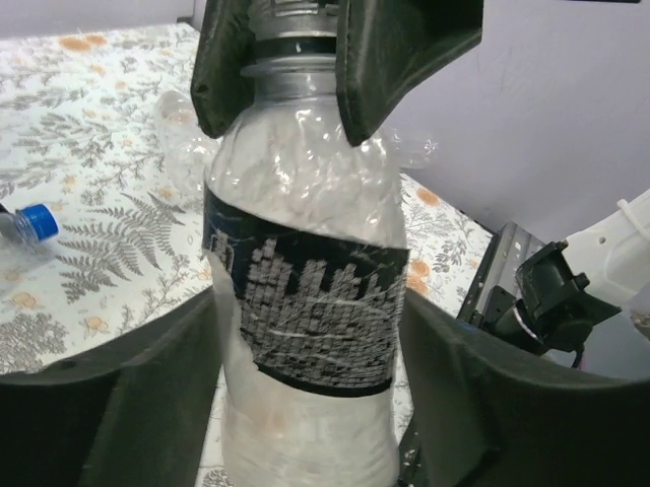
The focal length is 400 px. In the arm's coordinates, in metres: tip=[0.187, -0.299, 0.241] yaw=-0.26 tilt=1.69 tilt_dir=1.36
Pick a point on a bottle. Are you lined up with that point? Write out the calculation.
Bottle: at (306, 235)
Going straight down, the gripper lands at: (207, 474)
Gap right in the picture ≈ -0.021 m (measured parallel to the ground, though from here the point appears right of the landing spot)
Gap up in the picture ≈ -0.034 m (measured parallel to the ground, though from here the point appears above the landing spot)
Picture right, in the arm's axes = (cos(yaw), sin(yaw)) = (cos(-0.26), sin(-0.26)) = (0.966, -0.257)
Picture up, in the arm's axes = (-sin(yaw), cos(yaw)) = (0.257, 0.966)
Move = gap right · picture right + gap up · picture up = -0.021 · (0.966, -0.257) + (-0.034) · (0.257, 0.966) = (-0.029, -0.027) m
Target = tip + move = (0.187, -0.299) + (-0.029, -0.027) = (0.158, -0.326) m
Length of the move = √((-0.029)² + (-0.027)²) = 0.040 m
Lined up (within 0.02 m)? 0.040 ≥ 0.02, so no
